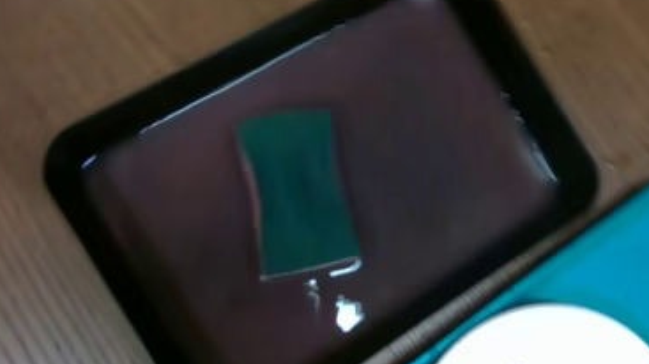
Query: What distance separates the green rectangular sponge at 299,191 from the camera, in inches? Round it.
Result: The camera is 14 inches from the green rectangular sponge at 299,191.
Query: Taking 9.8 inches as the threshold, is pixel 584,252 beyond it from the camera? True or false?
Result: True
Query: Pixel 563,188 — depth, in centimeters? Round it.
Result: Pixel 563,188 sits about 36 centimeters away.
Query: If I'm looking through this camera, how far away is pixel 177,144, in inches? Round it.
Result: The depth is 14 inches.
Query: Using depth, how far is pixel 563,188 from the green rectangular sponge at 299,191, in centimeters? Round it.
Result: It's about 17 centimeters.
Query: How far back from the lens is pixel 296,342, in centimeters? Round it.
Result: It's 34 centimeters away.
